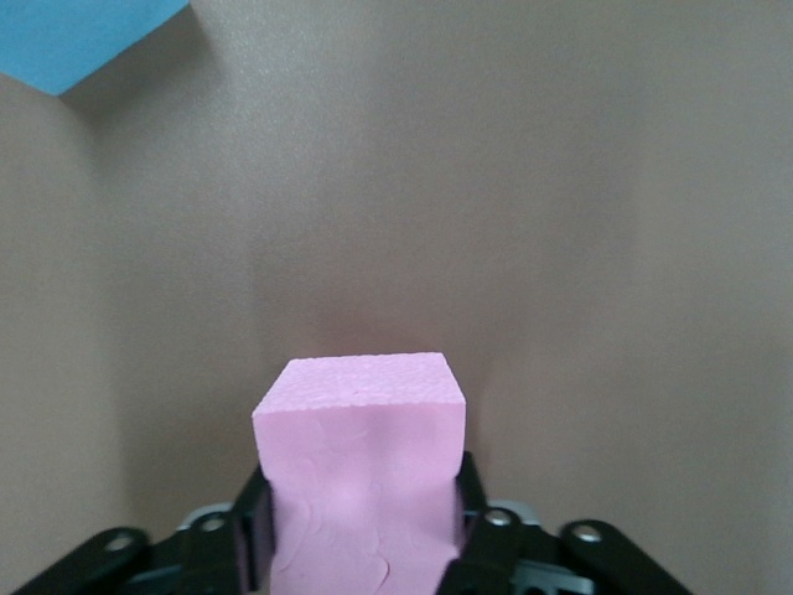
Which way to the blue block at [56, 42] from the tool tip, left or right?
(A) left
(B) right
Answer: (A) left
What planar move lines the claw up with the pink block at [359, 434], no forward motion?
(A) left: 0 centimetres; up: 3 centimetres
(B) left: 0 centimetres; down: 3 centimetres
Answer: (A) left: 0 centimetres; up: 3 centimetres
In the wrist camera, up or down from the end effector centerline, how far is the blue block at [56, 42]?
(A) up: 14 centimetres
(B) down: 14 centimetres
Answer: (A) up: 14 centimetres
